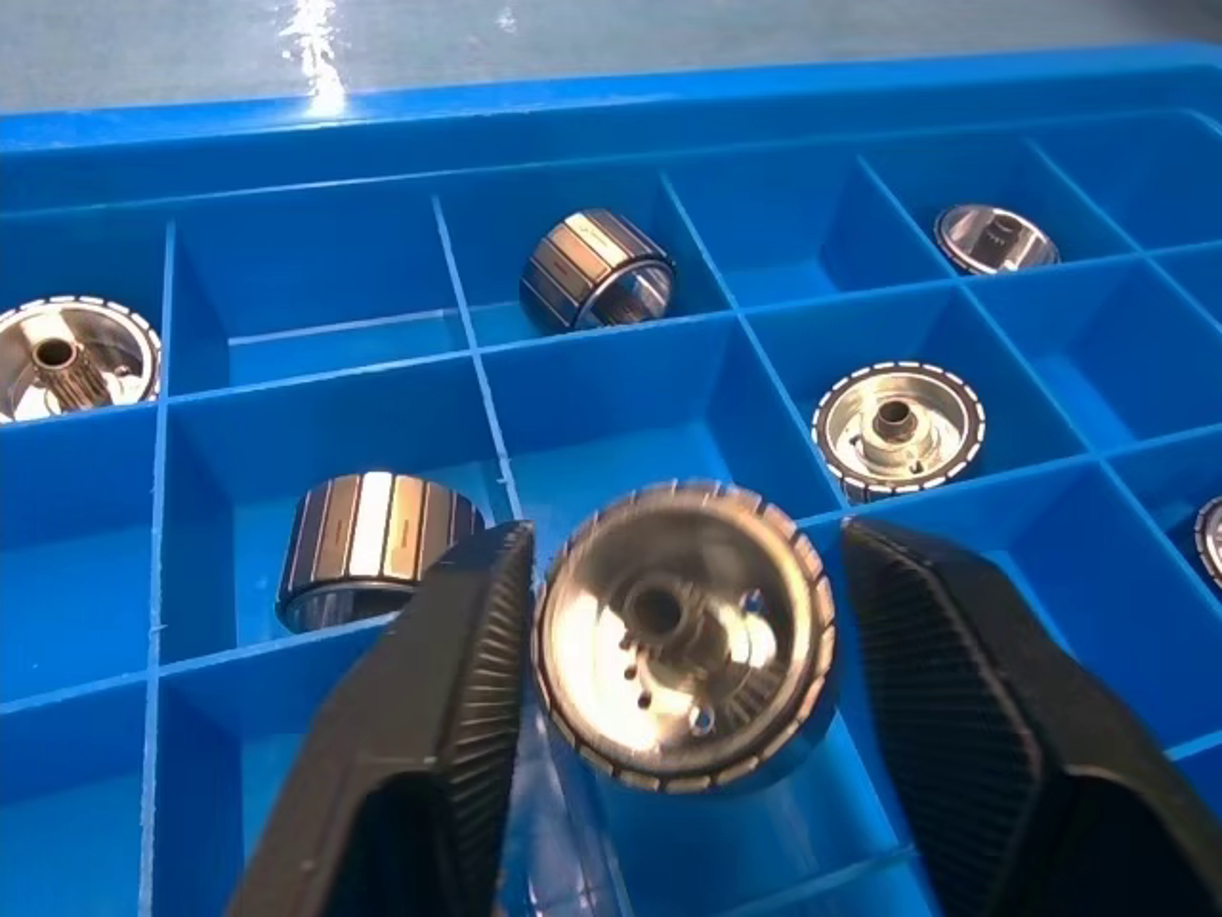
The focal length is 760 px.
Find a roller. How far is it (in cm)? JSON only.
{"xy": [686, 637], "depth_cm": 9.6}
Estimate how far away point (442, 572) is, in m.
0.088
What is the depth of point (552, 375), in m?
0.157
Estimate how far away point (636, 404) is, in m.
0.174
